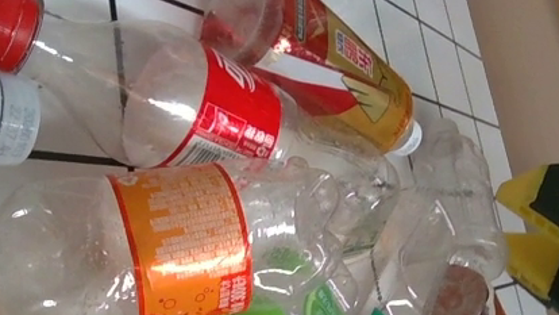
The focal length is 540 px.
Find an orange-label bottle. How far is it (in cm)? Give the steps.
Pixel: (185, 229)
Edges: (132, 255), (247, 234)
Span in pixels = sqrt((247 - 132)^2 + (255 - 234)^2) = 117 px
Physical span ≈ 4.0 cm
Distance = focal length * physical span / span in pixels = 540 * 4.0 / 117 = 18.5 cm
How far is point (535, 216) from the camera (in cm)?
36.4
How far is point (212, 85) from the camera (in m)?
0.218
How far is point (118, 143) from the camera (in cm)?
22.5
